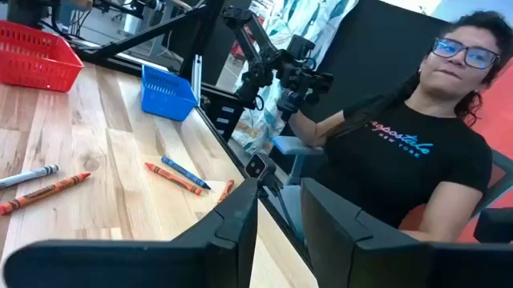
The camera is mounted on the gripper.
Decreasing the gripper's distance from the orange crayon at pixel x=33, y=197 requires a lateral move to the left.
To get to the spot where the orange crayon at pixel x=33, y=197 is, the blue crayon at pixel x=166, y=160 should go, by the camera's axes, 0.08 m left, 0.03 m down and 0.16 m back.
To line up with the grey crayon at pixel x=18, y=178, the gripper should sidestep left.
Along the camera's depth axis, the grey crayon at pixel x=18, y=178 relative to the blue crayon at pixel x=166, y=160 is closer.
